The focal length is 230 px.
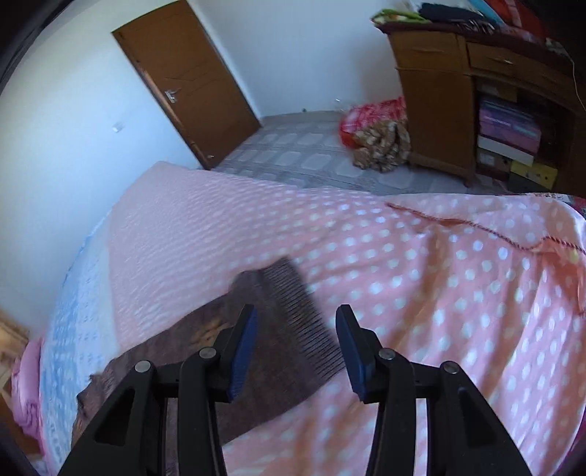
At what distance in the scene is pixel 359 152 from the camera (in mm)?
1175

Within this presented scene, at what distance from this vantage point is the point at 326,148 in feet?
4.81

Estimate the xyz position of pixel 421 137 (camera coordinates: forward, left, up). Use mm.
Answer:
(814, -574, 521)

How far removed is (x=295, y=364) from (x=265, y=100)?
8.333 feet

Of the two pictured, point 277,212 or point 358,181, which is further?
point 358,181

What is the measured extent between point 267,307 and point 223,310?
0.185 feet

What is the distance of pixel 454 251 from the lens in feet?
0.57

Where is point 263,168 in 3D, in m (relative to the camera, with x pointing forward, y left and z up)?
(1.641, 0.247, 0.638)

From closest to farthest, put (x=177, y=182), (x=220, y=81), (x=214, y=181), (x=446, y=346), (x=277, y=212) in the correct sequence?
(x=446, y=346)
(x=277, y=212)
(x=214, y=181)
(x=177, y=182)
(x=220, y=81)

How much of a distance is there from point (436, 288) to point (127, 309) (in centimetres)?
47.5

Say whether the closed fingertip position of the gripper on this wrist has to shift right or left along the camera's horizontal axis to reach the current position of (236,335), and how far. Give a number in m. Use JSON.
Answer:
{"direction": "left", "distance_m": 0.025}

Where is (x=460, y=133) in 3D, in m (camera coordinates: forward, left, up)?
(0.648, -0.684, 0.492)

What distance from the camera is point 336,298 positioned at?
199mm

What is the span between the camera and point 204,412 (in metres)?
0.05

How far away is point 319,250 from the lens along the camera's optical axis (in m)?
0.24

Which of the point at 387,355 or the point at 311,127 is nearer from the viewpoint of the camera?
the point at 387,355

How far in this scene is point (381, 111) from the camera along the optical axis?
1.09 metres

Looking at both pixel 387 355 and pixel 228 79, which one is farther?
pixel 228 79

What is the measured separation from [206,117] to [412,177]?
1.98m

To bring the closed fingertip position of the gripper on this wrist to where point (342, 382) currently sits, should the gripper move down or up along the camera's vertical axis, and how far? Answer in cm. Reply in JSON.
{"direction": "down", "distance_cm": 6.6}

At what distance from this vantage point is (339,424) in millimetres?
133

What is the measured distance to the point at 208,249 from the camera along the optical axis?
1.049 feet

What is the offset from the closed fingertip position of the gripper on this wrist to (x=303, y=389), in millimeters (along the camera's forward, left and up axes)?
(31, -6, -76)

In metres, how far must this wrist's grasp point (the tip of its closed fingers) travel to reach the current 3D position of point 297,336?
0.07

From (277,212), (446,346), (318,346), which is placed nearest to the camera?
(446,346)

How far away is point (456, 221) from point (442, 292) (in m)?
0.10

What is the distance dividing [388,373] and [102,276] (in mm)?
715
